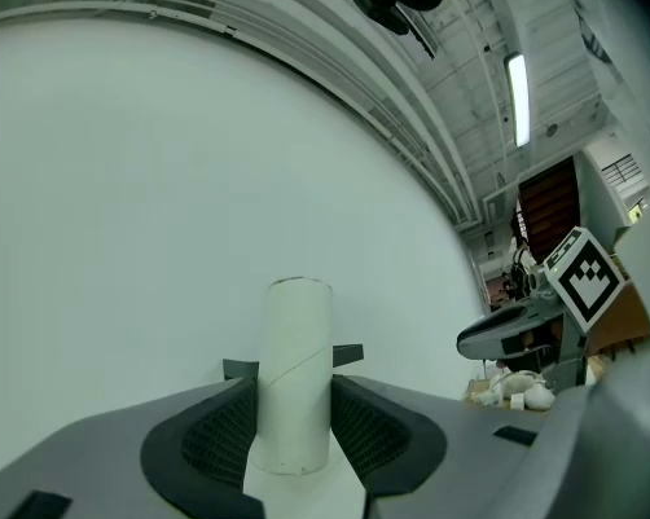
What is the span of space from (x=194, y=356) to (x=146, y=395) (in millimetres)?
75

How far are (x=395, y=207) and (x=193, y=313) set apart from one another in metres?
0.996

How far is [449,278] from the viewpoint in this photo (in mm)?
1359

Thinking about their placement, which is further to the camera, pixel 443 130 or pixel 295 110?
pixel 443 130

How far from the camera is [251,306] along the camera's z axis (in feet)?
0.892

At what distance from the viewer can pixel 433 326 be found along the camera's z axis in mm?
769

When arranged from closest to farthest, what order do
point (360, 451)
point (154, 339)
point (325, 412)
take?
point (360, 451) → point (325, 412) → point (154, 339)

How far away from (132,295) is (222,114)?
0.498m

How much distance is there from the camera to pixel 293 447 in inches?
3.17

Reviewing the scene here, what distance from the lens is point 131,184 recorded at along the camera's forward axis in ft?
0.683

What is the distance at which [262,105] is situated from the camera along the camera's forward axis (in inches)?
22.28

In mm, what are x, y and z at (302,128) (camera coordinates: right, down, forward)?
(-70, -487, 664)

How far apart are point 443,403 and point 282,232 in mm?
359

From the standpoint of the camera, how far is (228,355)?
218 millimetres

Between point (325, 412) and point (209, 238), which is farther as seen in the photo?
point (209, 238)

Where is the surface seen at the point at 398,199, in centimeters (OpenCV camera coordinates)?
(41.4, -33.7, 108.8)

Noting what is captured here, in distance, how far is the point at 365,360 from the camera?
0.399 meters

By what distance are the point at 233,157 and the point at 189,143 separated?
9.7 cm

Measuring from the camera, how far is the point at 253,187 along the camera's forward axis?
37.6 centimetres

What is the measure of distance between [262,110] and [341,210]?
422 mm

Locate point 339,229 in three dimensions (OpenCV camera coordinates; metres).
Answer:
(0.040, -0.079, 0.523)

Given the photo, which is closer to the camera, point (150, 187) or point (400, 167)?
point (150, 187)

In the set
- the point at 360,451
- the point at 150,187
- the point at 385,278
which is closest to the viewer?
the point at 360,451
